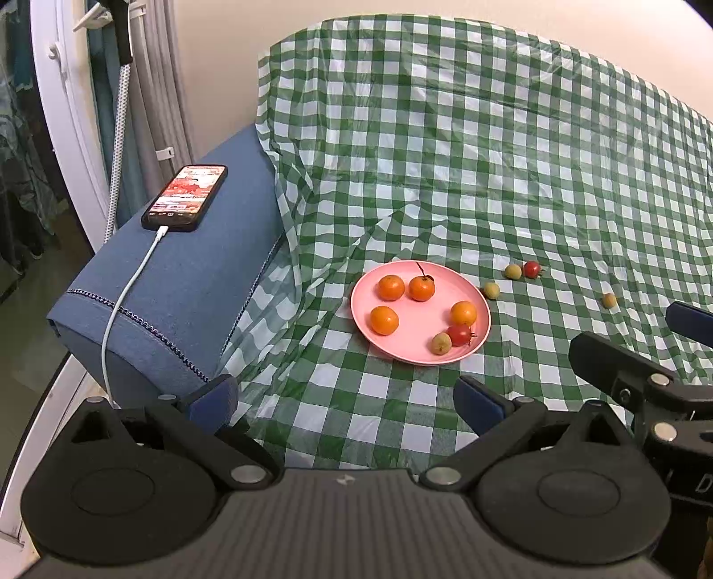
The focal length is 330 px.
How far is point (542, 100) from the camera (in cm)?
56.7
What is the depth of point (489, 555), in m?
0.04
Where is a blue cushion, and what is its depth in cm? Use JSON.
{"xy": [184, 304], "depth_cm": 30.2}
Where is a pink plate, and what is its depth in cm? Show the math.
Location: (422, 320)
Endpoints: (353, 289), (487, 335)
Size in the image = √((487 - 353)² + (335 - 289)²) = 142 px
Actual size ≈ 19.7 cm
Distance = focal length × actual size / size in the image = 330 × 19.7 / 142 = 45.8 cm
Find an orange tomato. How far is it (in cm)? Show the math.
Location: (384, 320)
Endpoints: (372, 309), (394, 331)
Size in the image = √((394 - 372)² + (331 - 309)²) = 31 px
Actual size ≈ 3.9 cm
Distance = focal length × actual size / size in the image = 330 × 3.9 / 31 = 41.5 cm
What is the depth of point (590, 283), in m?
0.52
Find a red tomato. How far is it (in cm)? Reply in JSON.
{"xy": [530, 270], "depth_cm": 52.0}
